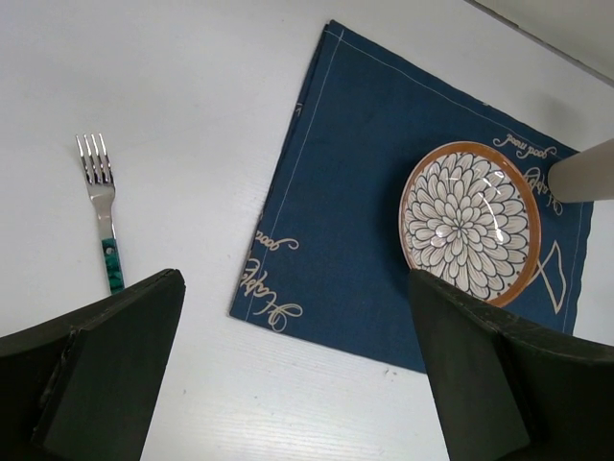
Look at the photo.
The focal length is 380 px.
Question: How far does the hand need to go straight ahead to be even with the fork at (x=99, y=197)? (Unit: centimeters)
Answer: 17.3

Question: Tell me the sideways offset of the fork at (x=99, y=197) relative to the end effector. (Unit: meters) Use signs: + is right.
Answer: -0.195

